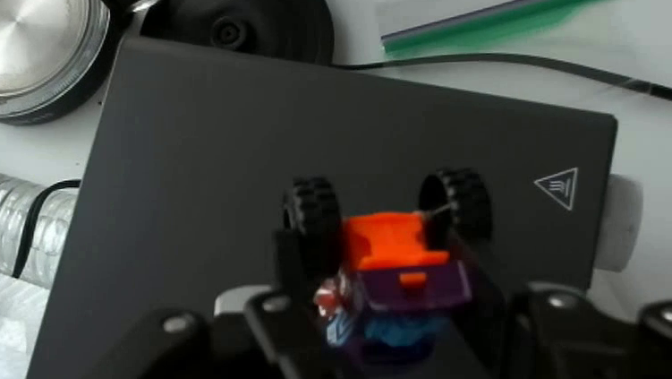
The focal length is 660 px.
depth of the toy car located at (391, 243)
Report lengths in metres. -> It's about 0.164 m away.
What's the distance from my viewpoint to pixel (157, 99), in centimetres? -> 27.6 cm, roughly.
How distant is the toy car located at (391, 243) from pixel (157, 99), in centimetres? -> Best guess: 15.3 cm.
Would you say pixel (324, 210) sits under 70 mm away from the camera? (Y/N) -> N.
